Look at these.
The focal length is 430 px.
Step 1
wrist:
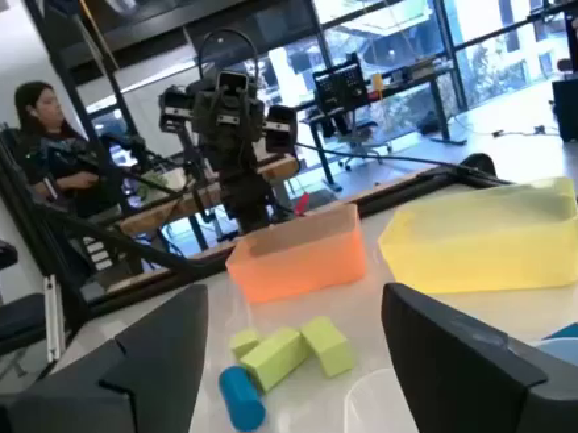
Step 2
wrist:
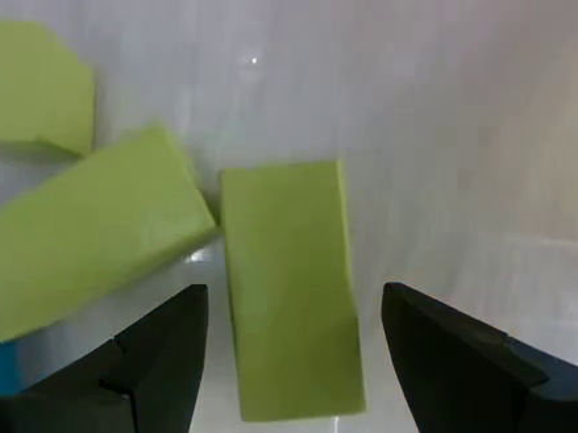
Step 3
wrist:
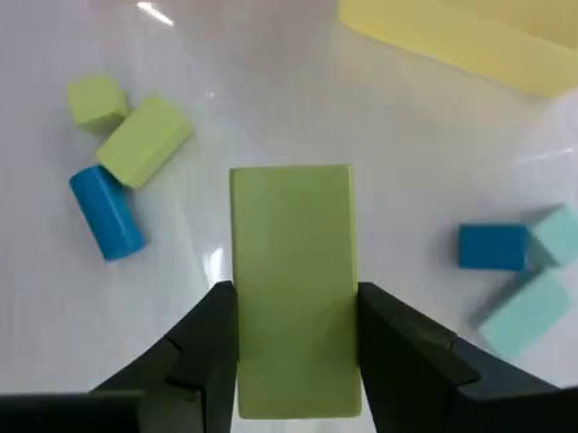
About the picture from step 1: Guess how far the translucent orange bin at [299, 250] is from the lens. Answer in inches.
21.5
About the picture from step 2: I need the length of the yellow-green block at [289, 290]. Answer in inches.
2.5
